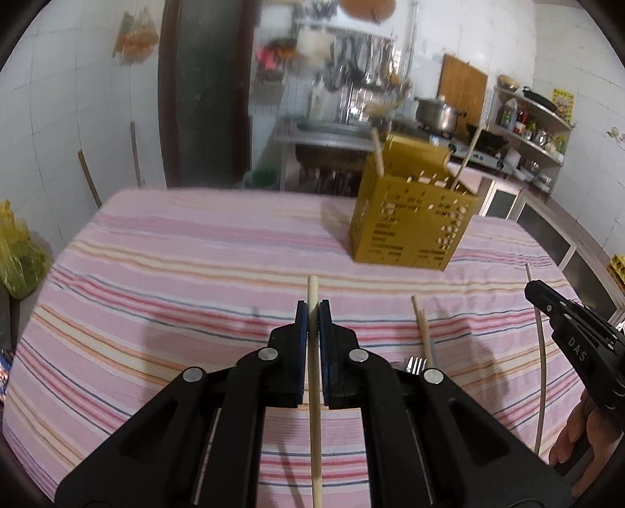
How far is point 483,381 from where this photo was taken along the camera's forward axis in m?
0.19

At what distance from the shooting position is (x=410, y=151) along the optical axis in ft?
0.99

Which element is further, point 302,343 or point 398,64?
point 398,64

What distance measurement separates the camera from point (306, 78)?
1.18 meters

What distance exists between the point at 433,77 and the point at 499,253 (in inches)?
57.56

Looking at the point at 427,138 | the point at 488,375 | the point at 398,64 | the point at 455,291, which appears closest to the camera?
the point at 488,375

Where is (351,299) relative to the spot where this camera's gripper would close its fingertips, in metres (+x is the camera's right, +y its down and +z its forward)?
(0.045, 0.023, 0.144)

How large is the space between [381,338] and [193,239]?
280 mm

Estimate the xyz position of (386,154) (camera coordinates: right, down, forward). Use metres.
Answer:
(0.101, -0.130, 0.304)

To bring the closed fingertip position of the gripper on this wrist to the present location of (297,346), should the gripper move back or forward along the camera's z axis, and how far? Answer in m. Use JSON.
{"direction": "back", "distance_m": 0.048}

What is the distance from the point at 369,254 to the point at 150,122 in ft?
5.62

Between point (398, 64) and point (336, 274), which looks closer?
point (336, 274)

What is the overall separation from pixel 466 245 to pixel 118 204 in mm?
679

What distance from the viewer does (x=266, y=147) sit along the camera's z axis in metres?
1.45

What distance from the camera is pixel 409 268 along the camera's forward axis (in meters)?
0.33

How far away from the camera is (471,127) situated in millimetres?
1141

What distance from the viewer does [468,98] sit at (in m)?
1.22

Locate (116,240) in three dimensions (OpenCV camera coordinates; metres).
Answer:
(-0.309, -0.014, 0.287)

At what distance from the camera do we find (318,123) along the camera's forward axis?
3.949 feet

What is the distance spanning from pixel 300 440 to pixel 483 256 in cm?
41.8

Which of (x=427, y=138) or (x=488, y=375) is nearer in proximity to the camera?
(x=488, y=375)

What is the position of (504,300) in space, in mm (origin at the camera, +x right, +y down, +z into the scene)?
(300, 81, 284)

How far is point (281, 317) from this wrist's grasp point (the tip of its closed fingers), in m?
0.12

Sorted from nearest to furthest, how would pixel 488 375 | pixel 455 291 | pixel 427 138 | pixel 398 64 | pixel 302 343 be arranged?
pixel 302 343 → pixel 488 375 → pixel 455 291 → pixel 427 138 → pixel 398 64

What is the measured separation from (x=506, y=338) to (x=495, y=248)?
0.762ft

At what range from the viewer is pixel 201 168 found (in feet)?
4.95

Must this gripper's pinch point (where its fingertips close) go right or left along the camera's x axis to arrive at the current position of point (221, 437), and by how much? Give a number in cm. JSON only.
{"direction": "left", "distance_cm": 2.1}
